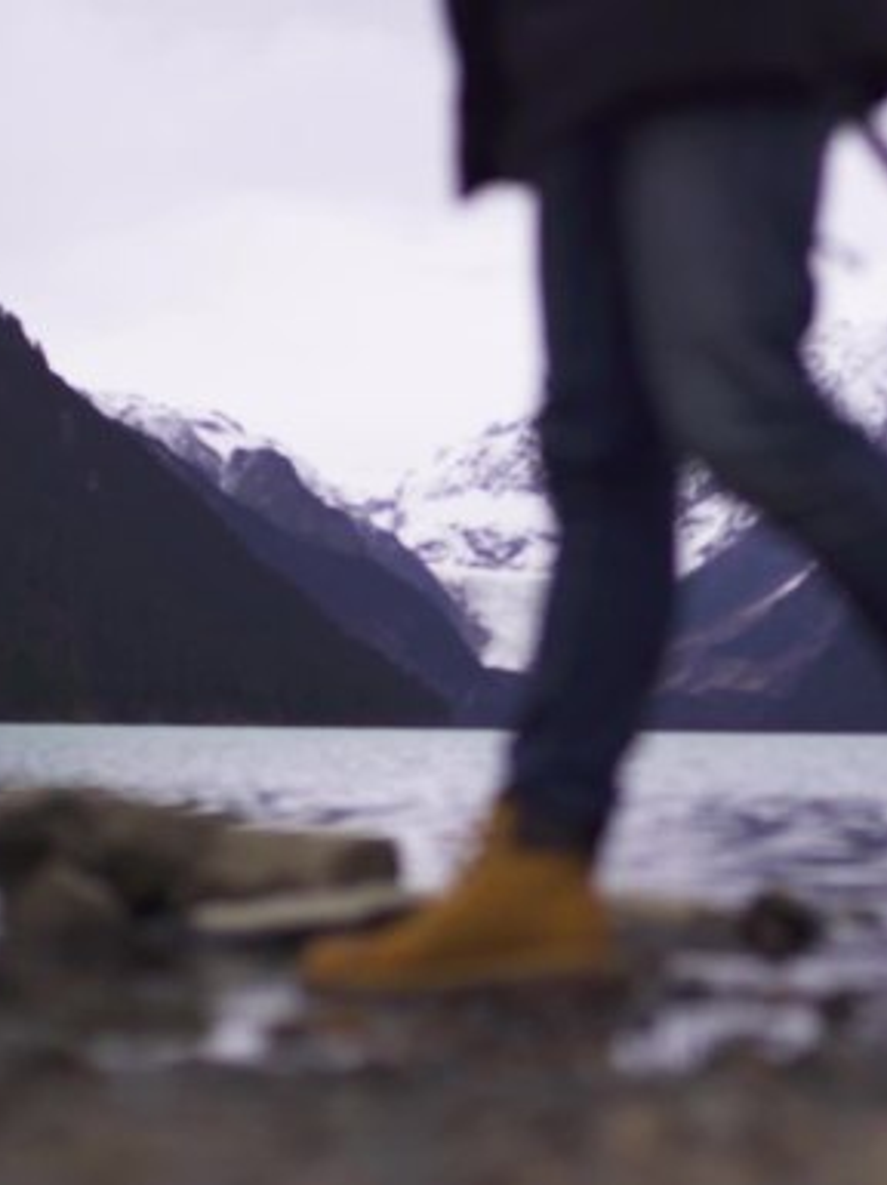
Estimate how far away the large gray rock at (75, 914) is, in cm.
643.4
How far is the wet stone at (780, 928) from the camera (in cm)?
625.8
